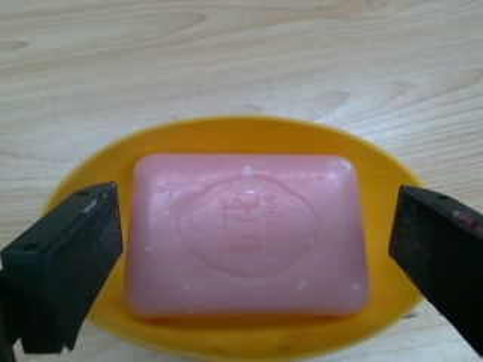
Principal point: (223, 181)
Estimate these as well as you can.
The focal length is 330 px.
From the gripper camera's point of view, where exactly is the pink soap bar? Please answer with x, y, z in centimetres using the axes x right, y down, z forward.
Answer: 0.7, 2.0, 10.0
